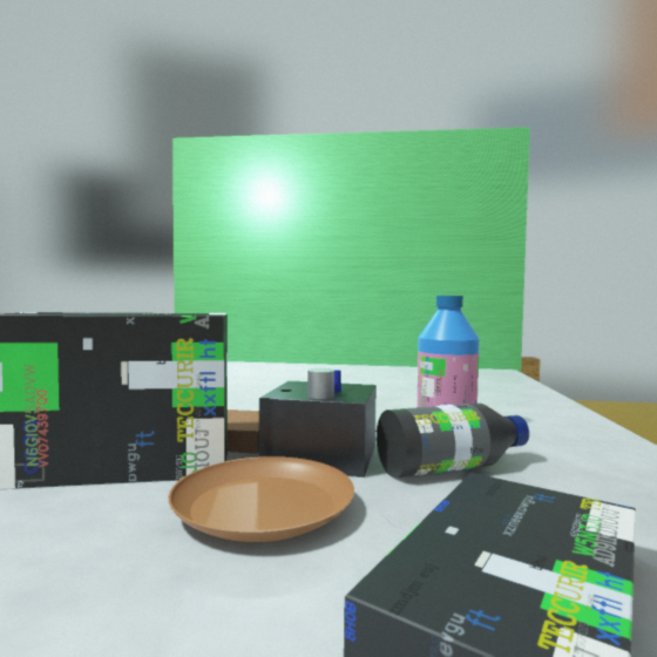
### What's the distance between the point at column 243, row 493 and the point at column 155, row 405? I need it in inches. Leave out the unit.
4

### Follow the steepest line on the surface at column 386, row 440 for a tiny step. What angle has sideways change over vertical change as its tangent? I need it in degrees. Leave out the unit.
0

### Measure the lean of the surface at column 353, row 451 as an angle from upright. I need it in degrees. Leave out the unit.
0

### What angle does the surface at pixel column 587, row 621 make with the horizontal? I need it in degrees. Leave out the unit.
0

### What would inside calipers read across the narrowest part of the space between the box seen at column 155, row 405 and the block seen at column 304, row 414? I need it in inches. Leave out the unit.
1

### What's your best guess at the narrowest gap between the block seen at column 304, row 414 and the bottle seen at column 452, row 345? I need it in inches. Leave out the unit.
3

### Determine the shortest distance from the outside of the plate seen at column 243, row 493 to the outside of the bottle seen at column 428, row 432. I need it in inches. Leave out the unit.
2

